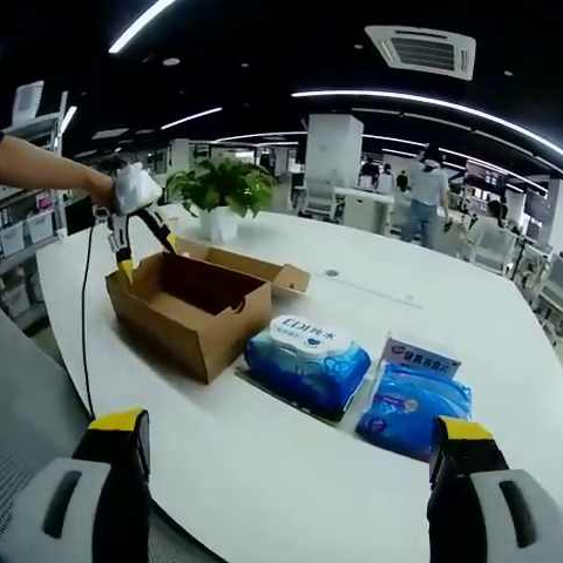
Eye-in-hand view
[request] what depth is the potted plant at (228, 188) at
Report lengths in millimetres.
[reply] The potted plant at (228, 188) sits about 728 mm away.
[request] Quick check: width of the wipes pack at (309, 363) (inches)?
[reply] I'd estimate 5.6 in.
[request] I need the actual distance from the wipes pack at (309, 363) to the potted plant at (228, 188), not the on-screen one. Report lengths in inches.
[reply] The distance is about 26.5 in.
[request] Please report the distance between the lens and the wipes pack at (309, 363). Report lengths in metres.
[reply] About 0.273 m.
